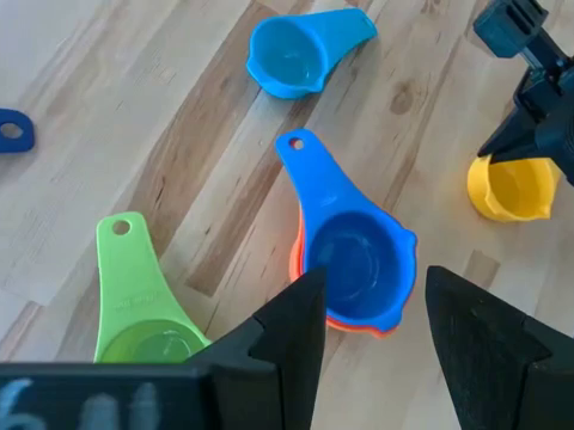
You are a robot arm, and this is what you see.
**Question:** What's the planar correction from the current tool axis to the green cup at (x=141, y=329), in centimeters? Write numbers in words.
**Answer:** Fourteen centimetres left and nine centimetres down.

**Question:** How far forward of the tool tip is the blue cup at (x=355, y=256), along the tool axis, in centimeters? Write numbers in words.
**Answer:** Sixteen centimetres.

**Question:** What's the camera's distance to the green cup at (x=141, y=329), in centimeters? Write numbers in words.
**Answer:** Twenty-four centimetres.

